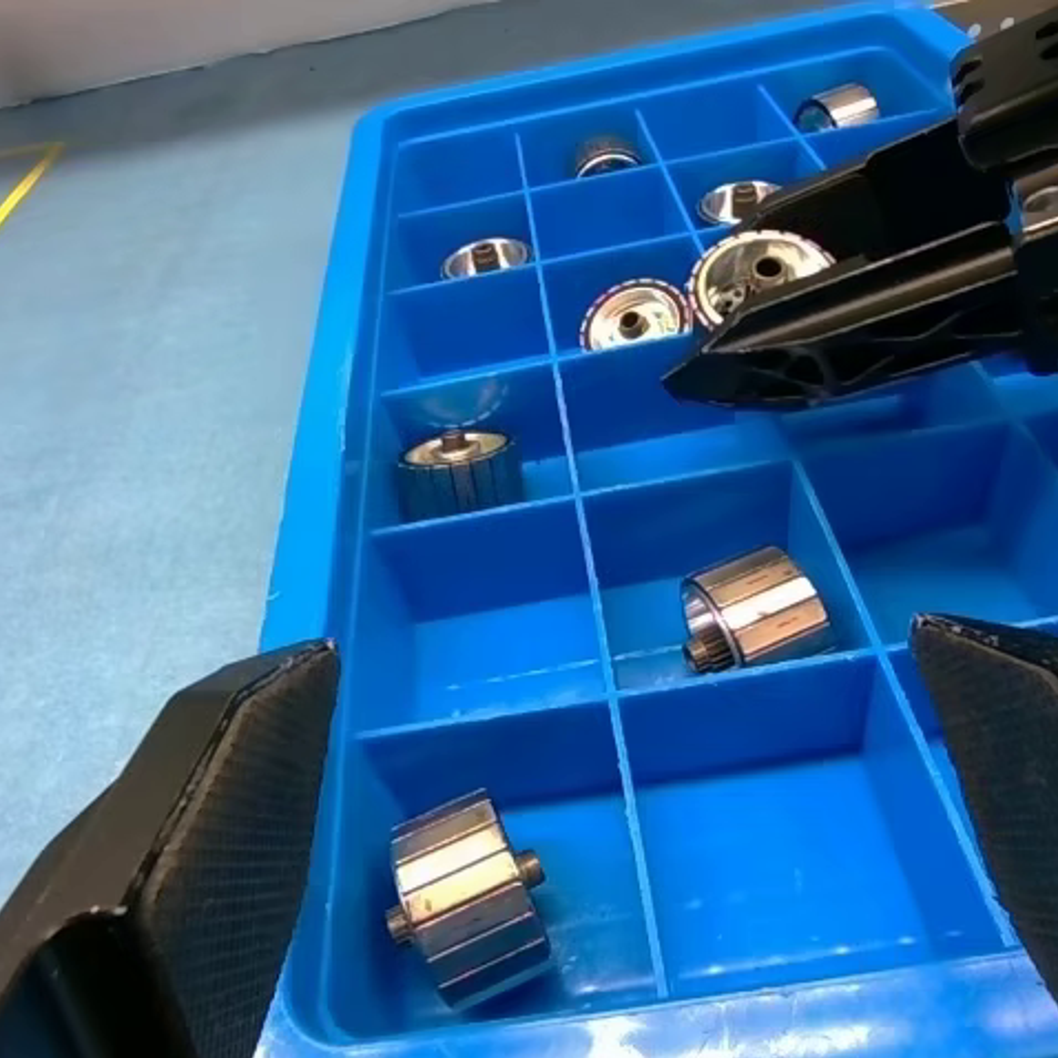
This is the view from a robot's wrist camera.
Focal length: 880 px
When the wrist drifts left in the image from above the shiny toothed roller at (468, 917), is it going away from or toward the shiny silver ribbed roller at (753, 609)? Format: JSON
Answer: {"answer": "away from"}
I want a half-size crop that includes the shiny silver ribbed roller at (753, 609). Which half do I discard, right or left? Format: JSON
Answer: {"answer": "left"}
